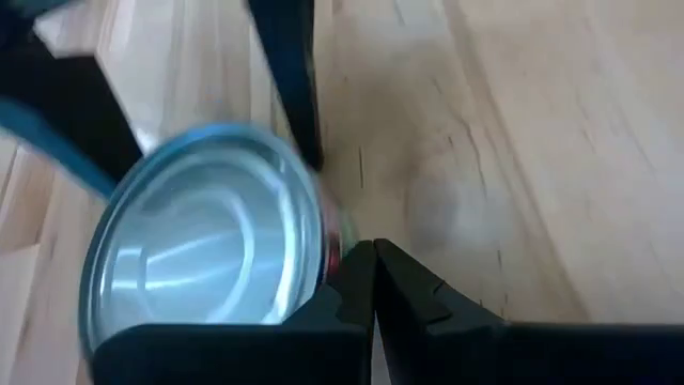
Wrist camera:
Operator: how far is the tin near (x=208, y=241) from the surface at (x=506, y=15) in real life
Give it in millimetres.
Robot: 128 mm
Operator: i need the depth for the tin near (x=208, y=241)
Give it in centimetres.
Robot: 10.3 cm
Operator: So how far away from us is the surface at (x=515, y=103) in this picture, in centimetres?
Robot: 11.2 cm
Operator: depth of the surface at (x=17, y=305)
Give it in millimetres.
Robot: 175 mm
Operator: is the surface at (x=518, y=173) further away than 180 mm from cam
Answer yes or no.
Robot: no
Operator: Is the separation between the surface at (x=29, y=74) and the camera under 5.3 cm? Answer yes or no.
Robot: no
